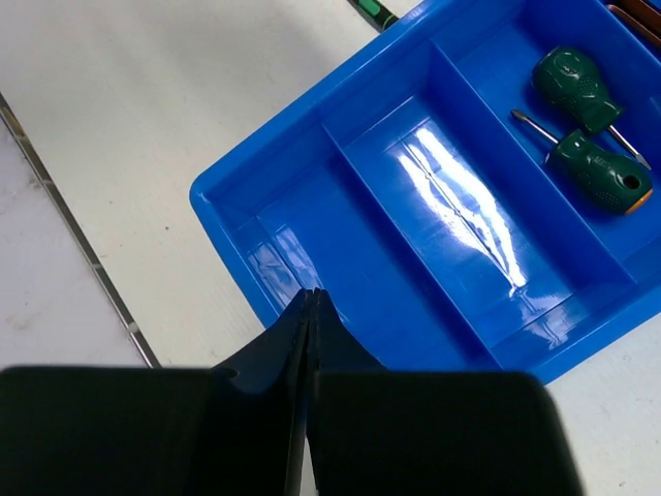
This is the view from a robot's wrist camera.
### Please tell me the depth of the spot at (337, 177) as seen from the camera. Roughly is fine.
~30 cm

### Is the spot at (369, 95) farther from the camera than the spot at (222, 116), or is it the other way around?
the spot at (222, 116)

### Is it more than 20 cm from the camera to the spot at (232, 70)? (yes/no)
yes

### Tell me how far into the scene the spot at (503, 423) sits, measured from the camera. Roughly is fine.
~3 cm

### So is the spot at (247, 188) further from the camera than 16 cm, would you say? (yes/no)
yes

### Please determine how far apart the spot at (369, 95) and the spot at (363, 160) are. Roughly is fine.
~5 cm

